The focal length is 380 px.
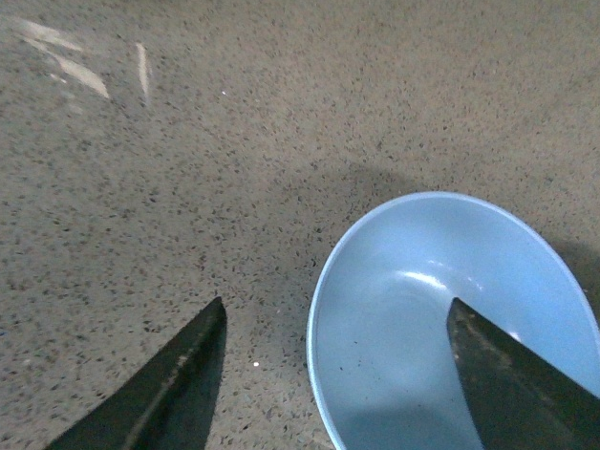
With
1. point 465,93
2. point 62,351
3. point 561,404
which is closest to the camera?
point 561,404

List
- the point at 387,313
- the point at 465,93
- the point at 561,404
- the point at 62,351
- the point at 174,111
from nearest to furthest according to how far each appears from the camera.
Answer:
the point at 561,404 < the point at 62,351 < the point at 387,313 < the point at 174,111 < the point at 465,93

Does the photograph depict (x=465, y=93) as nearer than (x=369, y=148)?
No

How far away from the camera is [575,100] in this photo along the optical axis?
0.308 m

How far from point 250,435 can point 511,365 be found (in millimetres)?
137

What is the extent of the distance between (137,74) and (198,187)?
0.268ft

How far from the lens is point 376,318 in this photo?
0.197 m

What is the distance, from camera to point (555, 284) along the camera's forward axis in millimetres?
176

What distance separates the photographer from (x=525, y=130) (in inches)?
11.07

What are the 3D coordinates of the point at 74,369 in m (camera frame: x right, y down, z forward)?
(-0.100, 0.064, 0.166)

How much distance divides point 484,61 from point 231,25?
0.642 feet

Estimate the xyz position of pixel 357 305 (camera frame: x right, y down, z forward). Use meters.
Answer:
(0.030, 0.041, 0.195)

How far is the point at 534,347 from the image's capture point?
7.21 inches

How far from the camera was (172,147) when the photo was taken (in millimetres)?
214

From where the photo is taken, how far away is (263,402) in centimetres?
17.9

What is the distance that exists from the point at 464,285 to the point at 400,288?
1.36 inches

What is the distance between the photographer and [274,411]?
17.8 centimetres

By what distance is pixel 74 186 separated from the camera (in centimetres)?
19.3

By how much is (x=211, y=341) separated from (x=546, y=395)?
66 mm

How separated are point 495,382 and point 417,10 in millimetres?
305

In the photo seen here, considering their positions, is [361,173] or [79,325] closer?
[79,325]

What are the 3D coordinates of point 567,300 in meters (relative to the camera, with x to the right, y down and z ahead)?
(0.123, 0.035, 0.174)
